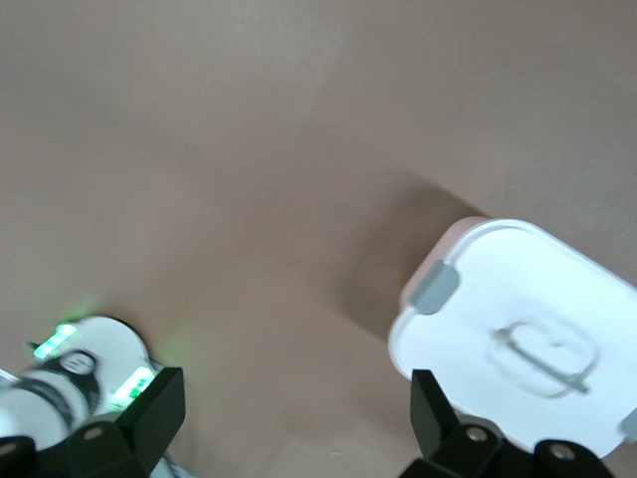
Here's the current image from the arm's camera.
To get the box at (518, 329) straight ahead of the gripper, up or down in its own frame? down
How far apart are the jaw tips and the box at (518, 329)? 0.379m
